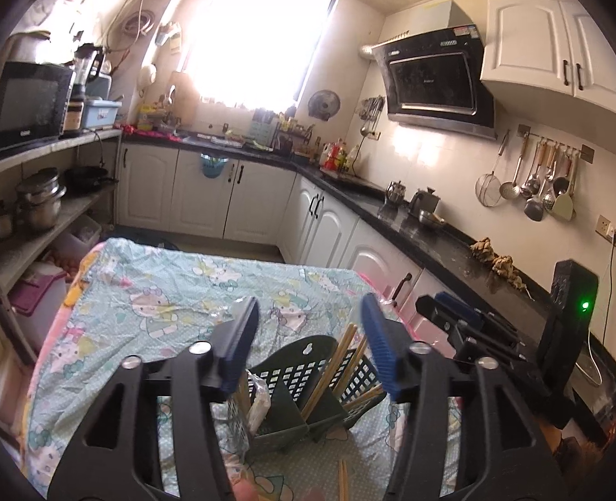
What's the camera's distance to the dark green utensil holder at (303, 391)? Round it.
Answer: Roughly 0.27 m
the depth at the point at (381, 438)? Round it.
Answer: Roughly 0.28 m
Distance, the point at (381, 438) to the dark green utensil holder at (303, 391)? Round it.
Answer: Roughly 0.16 m
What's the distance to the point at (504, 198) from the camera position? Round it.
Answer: Roughly 0.82 m
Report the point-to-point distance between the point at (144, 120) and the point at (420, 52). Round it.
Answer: Roughly 1.98 m
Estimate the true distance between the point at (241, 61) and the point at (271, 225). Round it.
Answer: Roughly 1.50 m
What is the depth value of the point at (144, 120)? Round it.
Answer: Roughly 1.38 m
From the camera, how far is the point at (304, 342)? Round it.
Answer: Roughly 0.24 m
